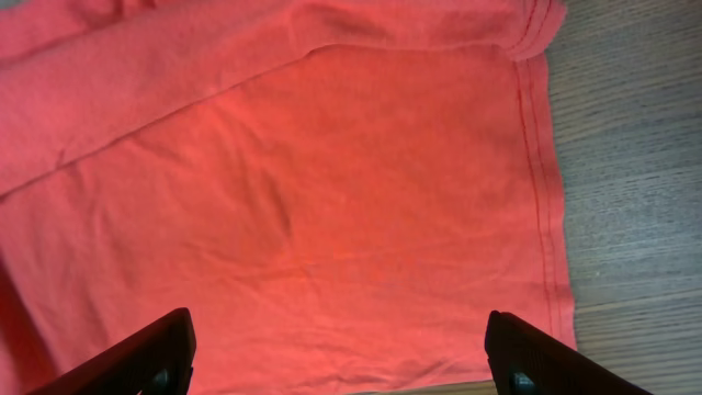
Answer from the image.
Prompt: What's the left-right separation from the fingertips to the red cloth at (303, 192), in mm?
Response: left by 29 millimetres

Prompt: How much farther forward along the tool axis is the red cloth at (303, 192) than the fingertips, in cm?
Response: 13.7 centimetres

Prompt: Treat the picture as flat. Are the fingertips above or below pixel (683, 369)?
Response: above

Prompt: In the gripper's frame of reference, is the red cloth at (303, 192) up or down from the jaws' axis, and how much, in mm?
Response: down by 21 millimetres

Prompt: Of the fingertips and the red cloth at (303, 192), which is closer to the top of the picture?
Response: the red cloth at (303, 192)

